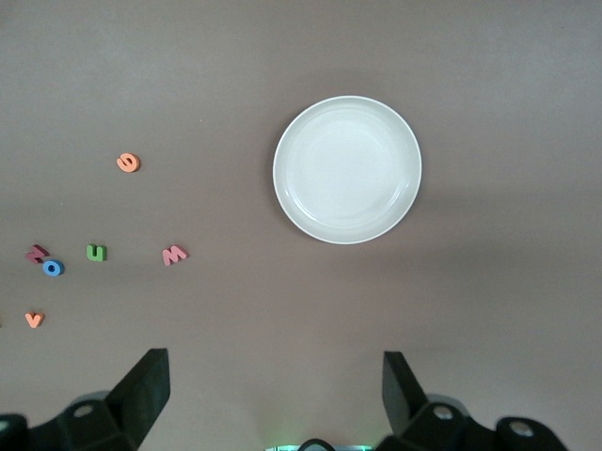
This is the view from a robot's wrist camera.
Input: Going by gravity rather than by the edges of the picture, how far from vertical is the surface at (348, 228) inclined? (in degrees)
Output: ~69 degrees
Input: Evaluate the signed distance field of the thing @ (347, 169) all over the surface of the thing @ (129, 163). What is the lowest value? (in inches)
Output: ~7 in
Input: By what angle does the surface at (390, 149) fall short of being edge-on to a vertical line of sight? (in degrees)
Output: ~72 degrees
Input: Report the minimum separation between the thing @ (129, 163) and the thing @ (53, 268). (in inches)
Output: ~7 in
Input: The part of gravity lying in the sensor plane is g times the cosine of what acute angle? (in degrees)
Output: ~74 degrees
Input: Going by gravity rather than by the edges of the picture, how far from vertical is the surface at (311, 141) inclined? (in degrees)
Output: ~83 degrees
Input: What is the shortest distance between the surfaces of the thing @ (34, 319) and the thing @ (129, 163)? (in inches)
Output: ~11 in
